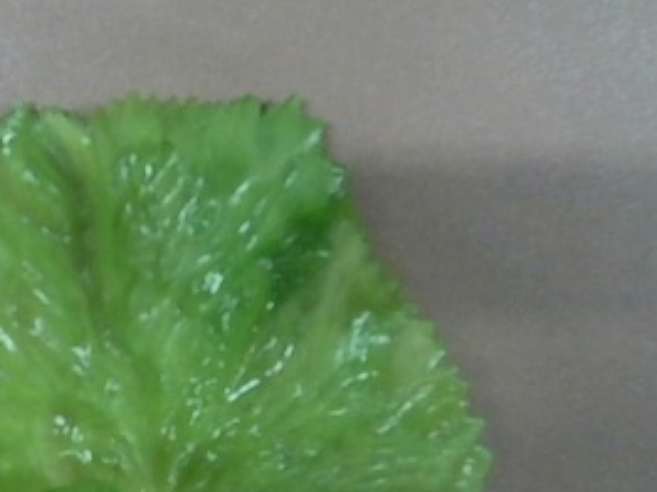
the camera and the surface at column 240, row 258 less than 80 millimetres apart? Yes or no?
no
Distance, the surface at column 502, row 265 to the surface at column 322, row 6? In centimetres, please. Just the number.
6.1
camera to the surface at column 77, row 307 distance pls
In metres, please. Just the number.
0.151
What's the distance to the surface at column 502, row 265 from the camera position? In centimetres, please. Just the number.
19.4
